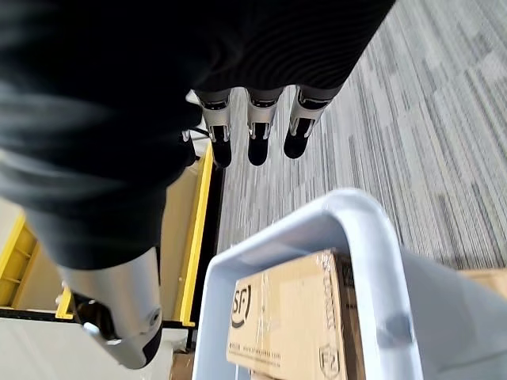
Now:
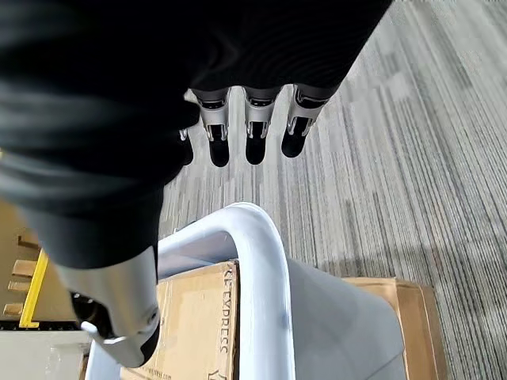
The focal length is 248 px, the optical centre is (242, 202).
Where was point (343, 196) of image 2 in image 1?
[434, 190]
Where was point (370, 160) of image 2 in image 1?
[465, 148]
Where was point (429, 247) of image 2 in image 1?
out of view
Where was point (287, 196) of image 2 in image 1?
hidden
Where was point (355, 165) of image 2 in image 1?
[446, 155]
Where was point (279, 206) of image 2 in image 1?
hidden
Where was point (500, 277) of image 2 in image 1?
out of view
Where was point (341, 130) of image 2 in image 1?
[426, 121]
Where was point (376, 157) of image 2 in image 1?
[472, 145]
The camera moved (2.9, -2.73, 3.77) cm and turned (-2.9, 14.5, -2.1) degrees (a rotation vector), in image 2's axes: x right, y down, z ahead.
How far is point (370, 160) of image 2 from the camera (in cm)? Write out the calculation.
Same point in image 1: (465, 148)
Lens distortion: small
Corrected for the turn = (465, 148) rotated by (2.9, -14.5, 2.1) degrees = (374, 151)
Shift in y = 151 - 160 = -9 px, too small to triangulate
Estimated depth ≈ 54.7 cm
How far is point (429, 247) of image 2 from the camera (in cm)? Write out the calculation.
Same point in image 1: out of view, so can't triangulate
Estimated depth ≈ 42.7 cm
